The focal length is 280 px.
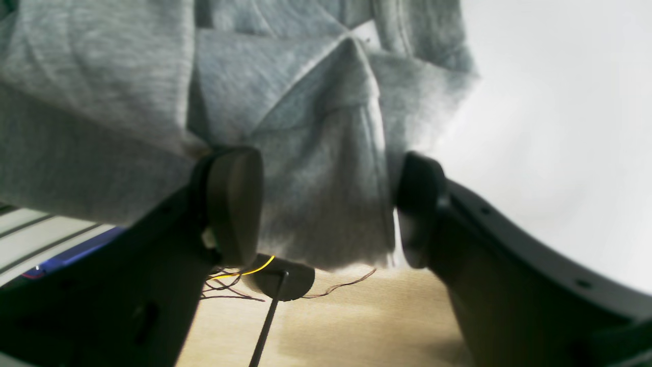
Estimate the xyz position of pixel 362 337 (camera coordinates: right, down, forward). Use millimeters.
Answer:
(138, 575, 1042)

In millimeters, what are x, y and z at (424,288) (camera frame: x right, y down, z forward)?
(353, 374, 994)

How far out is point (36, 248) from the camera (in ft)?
0.81

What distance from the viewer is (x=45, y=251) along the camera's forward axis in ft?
0.83

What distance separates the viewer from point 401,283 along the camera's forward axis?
99.4 centimetres

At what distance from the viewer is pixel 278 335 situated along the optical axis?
1054mm

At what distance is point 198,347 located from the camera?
1080 mm

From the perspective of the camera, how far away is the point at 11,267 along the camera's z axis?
0.23 metres

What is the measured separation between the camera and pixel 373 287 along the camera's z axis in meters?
1.00

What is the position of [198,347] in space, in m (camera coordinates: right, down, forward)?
(-0.493, 0.638, 1.080)

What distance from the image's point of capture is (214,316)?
1049 mm

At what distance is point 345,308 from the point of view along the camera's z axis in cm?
102.2
